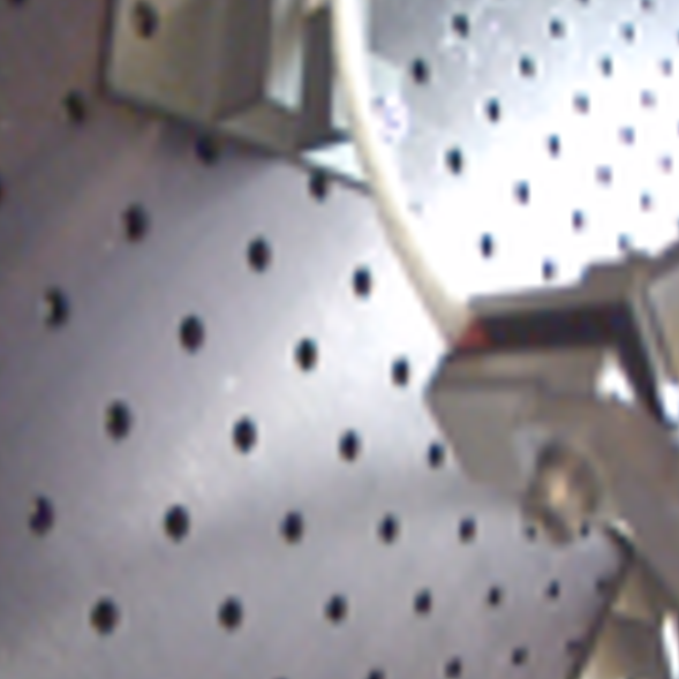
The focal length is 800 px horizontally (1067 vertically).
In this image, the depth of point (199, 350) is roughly 192 mm.
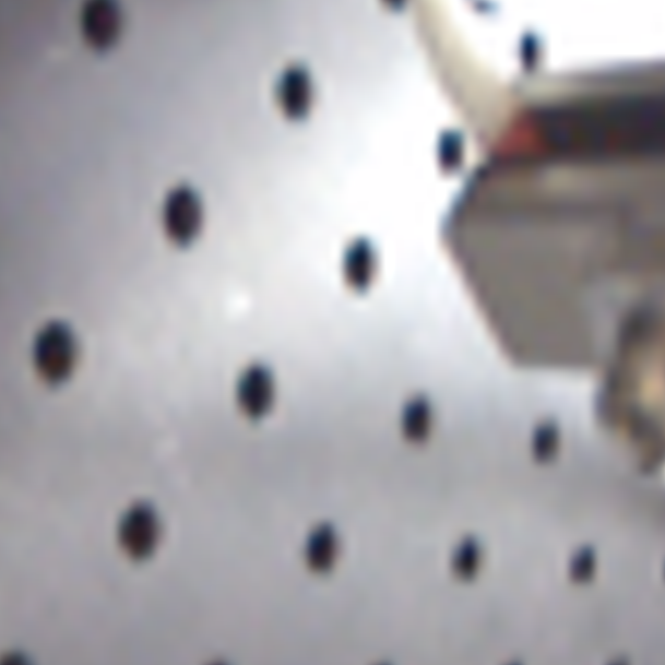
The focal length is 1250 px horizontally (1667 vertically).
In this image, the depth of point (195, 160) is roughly 179 mm.
